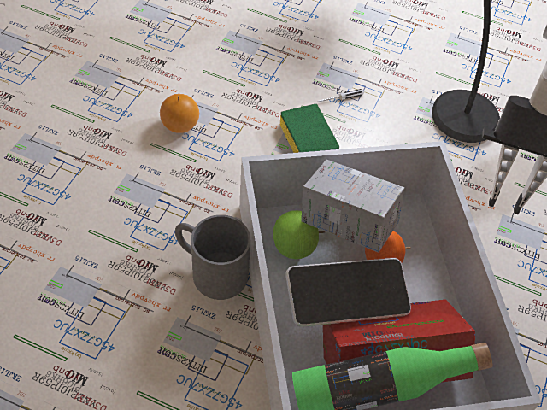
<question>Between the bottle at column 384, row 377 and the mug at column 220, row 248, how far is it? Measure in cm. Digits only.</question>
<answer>33.4</answer>
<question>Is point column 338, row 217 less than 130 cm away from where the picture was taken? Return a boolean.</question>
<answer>True</answer>
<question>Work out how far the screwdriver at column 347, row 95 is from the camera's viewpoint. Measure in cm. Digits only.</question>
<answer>127.7</answer>
